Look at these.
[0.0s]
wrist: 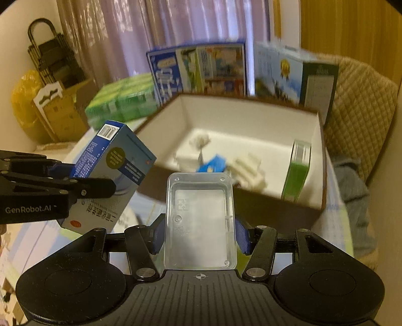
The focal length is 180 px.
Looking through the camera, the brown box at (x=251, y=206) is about 9 in away.
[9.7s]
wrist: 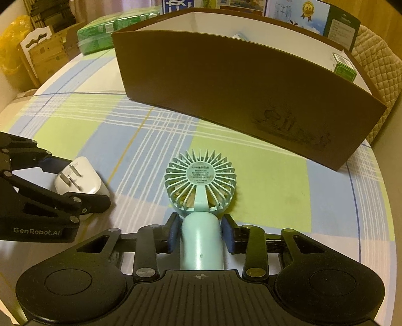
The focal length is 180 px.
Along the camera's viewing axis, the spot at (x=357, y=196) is 7 in out.
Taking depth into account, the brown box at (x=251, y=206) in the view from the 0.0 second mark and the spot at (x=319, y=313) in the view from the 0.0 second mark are 8 in apart.
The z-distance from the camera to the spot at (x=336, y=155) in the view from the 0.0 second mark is 24 in.
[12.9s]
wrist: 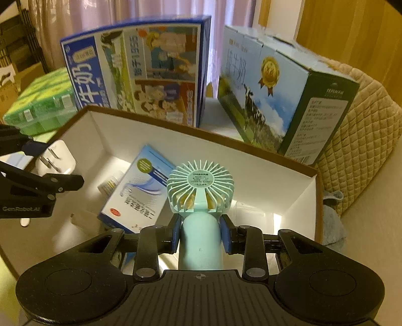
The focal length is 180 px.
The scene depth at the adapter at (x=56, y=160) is 6 in.
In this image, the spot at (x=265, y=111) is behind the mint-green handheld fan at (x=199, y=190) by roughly 5 in.
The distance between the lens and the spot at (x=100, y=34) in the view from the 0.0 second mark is 46 in.
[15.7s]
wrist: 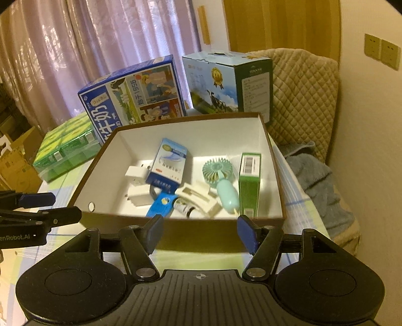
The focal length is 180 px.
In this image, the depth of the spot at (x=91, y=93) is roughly 16 in.
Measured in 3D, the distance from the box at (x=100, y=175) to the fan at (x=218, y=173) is 10 in.
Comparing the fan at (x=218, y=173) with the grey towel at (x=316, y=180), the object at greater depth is the grey towel.
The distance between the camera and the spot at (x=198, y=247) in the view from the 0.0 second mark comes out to 5 in.
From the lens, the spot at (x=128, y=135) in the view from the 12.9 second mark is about 10 in away.
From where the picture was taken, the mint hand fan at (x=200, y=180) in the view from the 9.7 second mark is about 6 in away.
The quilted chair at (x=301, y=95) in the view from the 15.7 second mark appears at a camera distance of 23 in.
